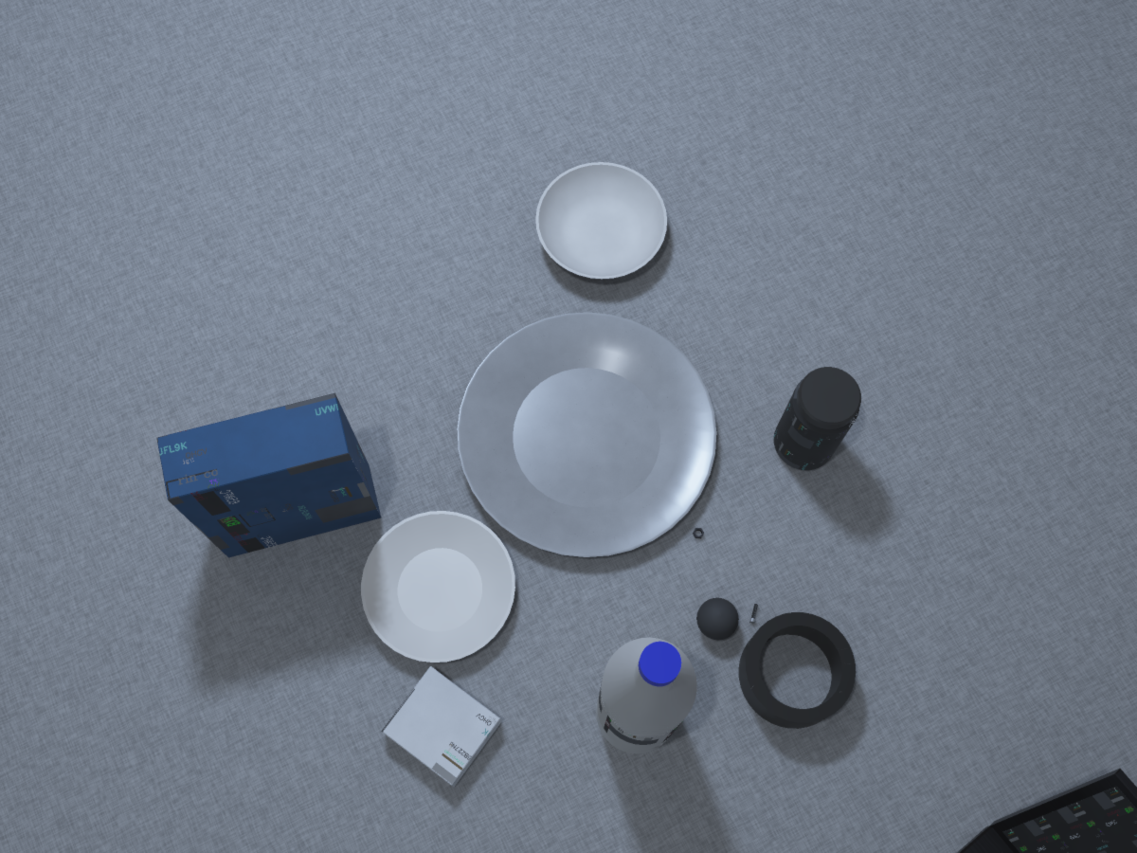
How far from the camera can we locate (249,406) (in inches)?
50.45

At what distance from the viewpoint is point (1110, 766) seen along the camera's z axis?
1.17 meters

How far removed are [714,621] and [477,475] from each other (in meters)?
0.27

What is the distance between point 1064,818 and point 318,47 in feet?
3.61

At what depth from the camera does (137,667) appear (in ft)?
3.91

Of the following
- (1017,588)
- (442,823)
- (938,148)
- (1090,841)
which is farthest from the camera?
(938,148)

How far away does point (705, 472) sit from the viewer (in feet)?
4.07

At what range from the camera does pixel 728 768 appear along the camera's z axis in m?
1.17

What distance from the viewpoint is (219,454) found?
3.442 ft

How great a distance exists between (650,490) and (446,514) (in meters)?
0.20

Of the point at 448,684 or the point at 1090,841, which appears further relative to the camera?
the point at 448,684

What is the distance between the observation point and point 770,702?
3.733 feet

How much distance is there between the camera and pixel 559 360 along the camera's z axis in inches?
50.88

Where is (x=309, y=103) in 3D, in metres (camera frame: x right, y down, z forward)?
(-0.290, -0.361, 1.402)

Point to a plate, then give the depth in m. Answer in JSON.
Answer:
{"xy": [586, 434], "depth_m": 1.269}

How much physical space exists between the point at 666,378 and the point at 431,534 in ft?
0.94

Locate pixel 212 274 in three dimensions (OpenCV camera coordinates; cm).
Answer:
(-37.8, -16.1, 133.1)

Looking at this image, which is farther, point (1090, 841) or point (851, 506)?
point (851, 506)
